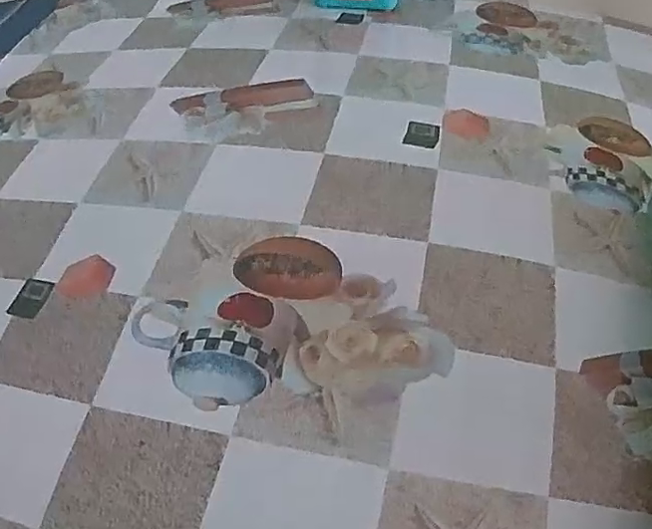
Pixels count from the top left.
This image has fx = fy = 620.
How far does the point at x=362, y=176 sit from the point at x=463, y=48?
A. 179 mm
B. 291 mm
A. 179 mm
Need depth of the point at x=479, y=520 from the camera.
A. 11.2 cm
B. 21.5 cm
B. 21.5 cm
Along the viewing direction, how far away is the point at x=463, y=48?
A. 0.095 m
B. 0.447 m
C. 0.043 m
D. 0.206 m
B. 0.447 m
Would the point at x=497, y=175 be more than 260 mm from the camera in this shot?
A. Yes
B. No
A. Yes
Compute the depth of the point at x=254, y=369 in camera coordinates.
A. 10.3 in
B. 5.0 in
A. 10.3 in
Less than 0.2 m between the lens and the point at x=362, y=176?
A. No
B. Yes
A. No
